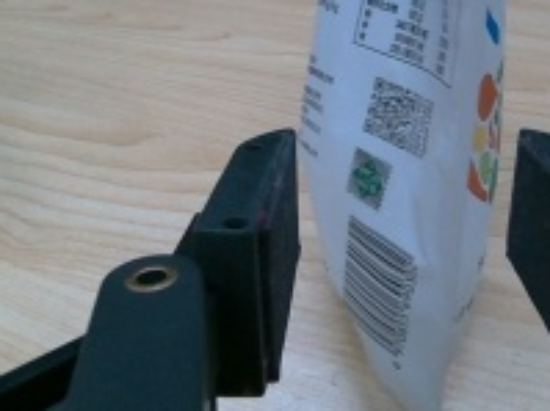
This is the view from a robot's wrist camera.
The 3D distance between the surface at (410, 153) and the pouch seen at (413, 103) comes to 1.2 centimetres.
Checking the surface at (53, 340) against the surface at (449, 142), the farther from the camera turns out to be the surface at (53, 340).
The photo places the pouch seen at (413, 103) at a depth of 13.8 centimetres.
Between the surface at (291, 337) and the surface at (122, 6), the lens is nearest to the surface at (291, 337).
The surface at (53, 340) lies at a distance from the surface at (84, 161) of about 9.3 centimetres.
